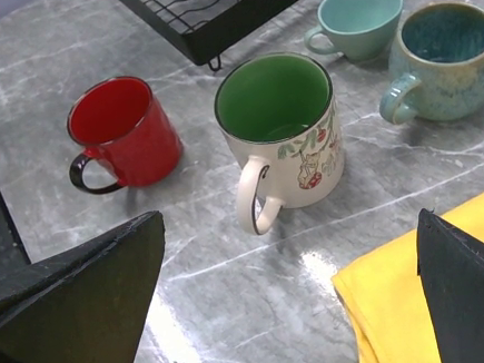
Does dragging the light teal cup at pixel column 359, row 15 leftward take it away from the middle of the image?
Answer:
No.
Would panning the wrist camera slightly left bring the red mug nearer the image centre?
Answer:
Yes.
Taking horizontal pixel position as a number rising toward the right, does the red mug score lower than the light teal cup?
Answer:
Yes.
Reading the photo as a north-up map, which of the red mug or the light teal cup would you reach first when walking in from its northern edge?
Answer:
The light teal cup.
